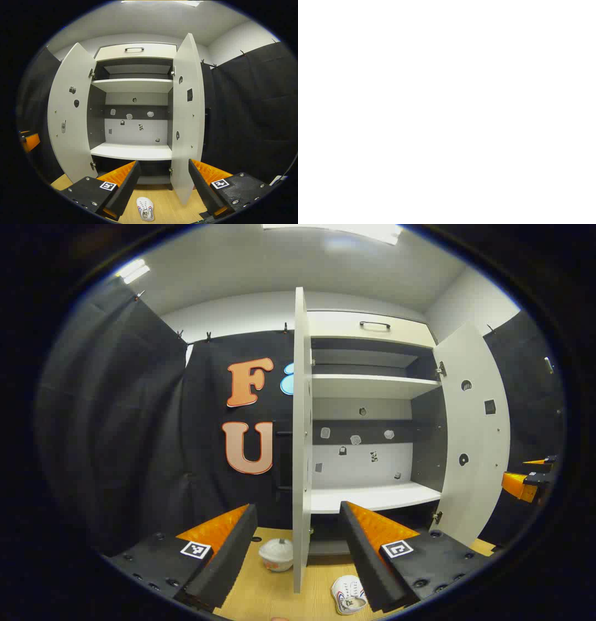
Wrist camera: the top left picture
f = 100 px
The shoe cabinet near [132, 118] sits 0.787 meters from the camera.
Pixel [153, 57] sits 0.509 meters from the camera.
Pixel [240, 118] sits 0.653 meters from the camera.
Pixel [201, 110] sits 0.211 meters from the camera.
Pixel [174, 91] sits 0.462 meters from the camera.
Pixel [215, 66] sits 1.011 meters from the camera.
